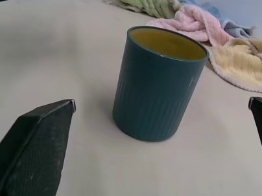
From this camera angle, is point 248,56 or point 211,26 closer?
point 248,56

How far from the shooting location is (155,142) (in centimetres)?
26.1

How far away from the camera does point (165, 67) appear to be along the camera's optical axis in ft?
0.712

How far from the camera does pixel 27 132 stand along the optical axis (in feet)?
0.233

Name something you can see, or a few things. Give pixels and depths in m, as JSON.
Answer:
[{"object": "mug", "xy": [157, 83], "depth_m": 0.226}]

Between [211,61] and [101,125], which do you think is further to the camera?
[211,61]

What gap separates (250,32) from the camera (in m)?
0.743

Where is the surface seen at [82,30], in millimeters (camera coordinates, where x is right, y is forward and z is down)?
(-90, 479, -126)

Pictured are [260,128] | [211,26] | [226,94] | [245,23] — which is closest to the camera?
[260,128]

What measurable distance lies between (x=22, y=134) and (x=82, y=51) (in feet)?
1.130

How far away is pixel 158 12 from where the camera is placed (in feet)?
2.287

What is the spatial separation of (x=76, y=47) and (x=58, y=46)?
0.091ft

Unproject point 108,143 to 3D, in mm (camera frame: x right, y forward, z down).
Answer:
(-21, 247, 43)

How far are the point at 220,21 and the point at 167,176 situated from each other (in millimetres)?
573

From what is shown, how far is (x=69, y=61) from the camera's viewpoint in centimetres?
36.3

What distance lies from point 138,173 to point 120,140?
0.135 feet

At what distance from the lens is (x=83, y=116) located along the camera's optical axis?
273mm

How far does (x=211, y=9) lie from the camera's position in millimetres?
788
